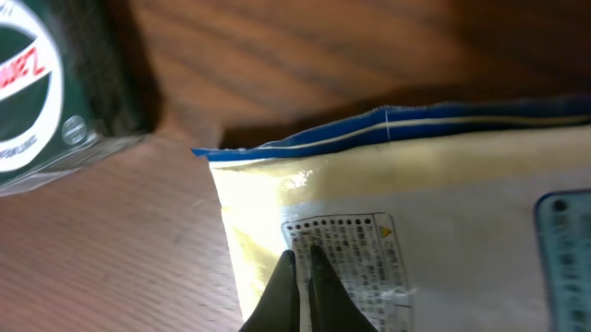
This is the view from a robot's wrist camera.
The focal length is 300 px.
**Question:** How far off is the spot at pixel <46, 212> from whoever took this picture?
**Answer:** ~5 in

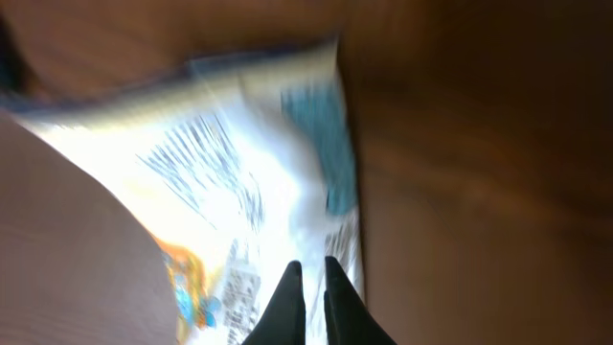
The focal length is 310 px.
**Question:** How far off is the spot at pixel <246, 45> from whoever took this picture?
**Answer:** ~7 in

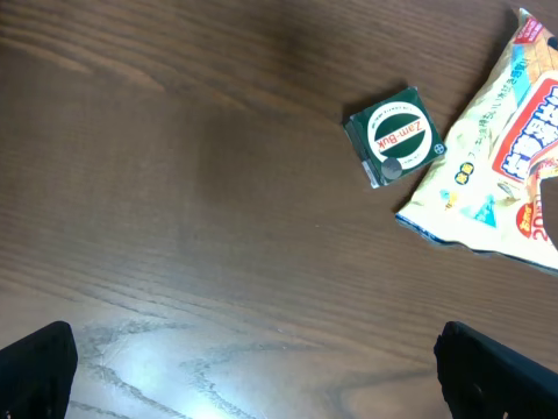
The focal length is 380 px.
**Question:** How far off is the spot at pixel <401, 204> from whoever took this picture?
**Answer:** ~13 in

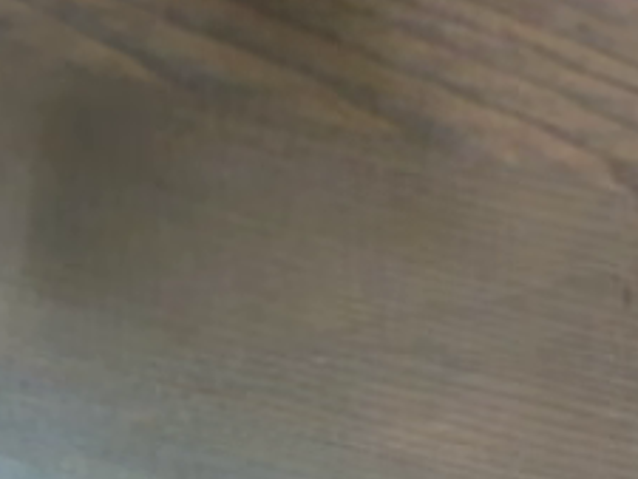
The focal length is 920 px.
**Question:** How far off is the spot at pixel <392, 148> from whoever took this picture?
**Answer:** ~13 in

